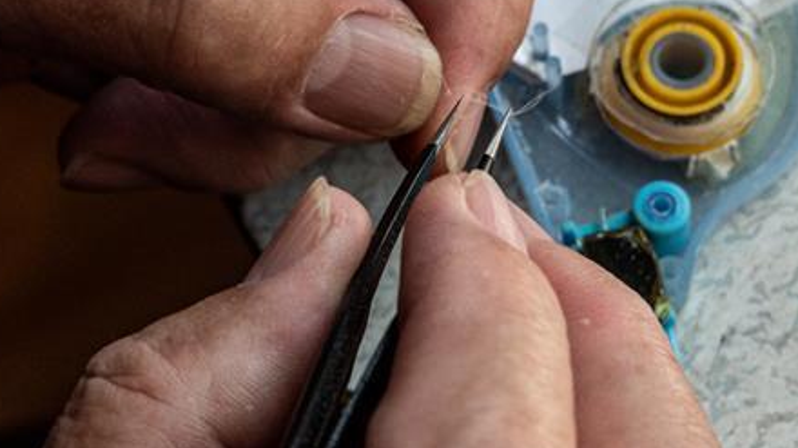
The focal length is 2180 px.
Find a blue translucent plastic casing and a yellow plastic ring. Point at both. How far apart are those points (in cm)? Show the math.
Blue translucent plastic casing: at (572, 118), depth ≈ 33.3 cm
Yellow plastic ring: at (682, 46), depth ≈ 33.0 cm
Gap in the image plane ≈ 2.0 cm
Depth gap = 33.3 - 33.0 = 0.3 cm
Distance = √(gap in the image plane² + depth gap²) = √(2.0² + 0.3²) = 2.0 cm
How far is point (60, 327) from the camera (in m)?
0.404
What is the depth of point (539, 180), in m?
0.328
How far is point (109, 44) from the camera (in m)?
0.304
